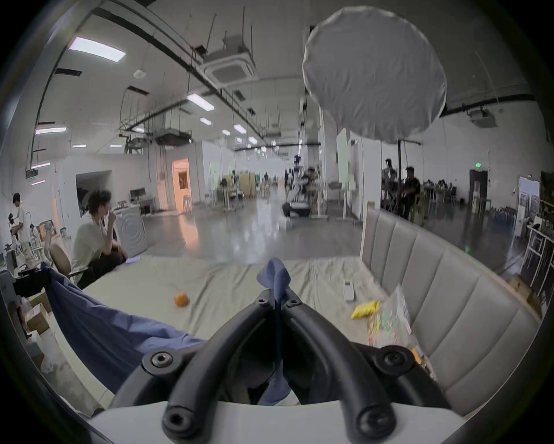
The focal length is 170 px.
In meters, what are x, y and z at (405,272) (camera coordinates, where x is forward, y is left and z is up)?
(0.514, -0.514, -0.203)

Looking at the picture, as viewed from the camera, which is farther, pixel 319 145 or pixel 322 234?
pixel 319 145

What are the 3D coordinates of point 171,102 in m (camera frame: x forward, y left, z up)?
(4.675, 4.327, 4.888)

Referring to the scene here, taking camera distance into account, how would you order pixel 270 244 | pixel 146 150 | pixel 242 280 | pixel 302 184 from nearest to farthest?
pixel 242 280 → pixel 270 244 → pixel 302 184 → pixel 146 150

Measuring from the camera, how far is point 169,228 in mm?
3865

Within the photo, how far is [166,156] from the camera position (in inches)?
249.50

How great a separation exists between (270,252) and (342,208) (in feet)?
10.45

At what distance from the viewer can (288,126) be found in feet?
21.97

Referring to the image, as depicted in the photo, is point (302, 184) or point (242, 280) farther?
point (302, 184)

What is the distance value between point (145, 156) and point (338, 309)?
8.74 meters

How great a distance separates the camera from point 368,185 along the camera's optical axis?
8.857 feet

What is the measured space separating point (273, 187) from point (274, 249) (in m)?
4.69

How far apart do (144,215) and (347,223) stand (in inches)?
293.26

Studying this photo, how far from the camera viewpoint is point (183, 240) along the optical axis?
9.910ft

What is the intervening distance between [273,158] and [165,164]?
5172 millimetres

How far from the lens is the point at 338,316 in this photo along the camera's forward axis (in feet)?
1.93

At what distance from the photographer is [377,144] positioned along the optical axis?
6.679 feet

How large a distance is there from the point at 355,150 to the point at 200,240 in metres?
3.86

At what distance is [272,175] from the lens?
269.68 inches

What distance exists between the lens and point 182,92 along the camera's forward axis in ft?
14.28

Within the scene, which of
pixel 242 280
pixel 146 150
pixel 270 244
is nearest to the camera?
pixel 242 280

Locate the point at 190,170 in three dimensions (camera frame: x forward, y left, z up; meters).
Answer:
(6.406, 3.795, 2.265)
